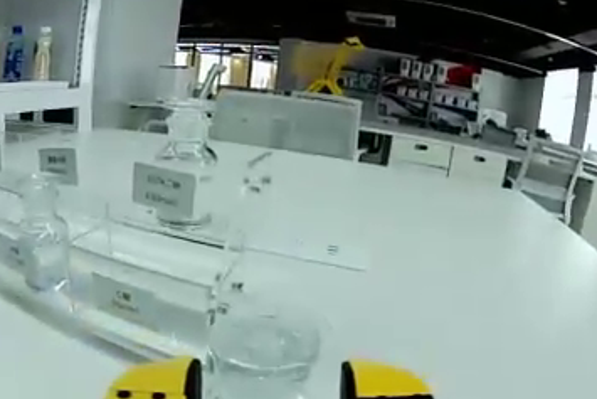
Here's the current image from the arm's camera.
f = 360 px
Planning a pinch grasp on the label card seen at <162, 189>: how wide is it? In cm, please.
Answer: Around 3.2 centimeters across.
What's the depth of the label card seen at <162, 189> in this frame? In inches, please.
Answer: Looks like 9.1 inches.
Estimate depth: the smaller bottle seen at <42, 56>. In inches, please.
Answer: 34.1 inches from the camera.
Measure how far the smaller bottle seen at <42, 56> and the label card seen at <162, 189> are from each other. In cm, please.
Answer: Approximately 99.0 centimeters.
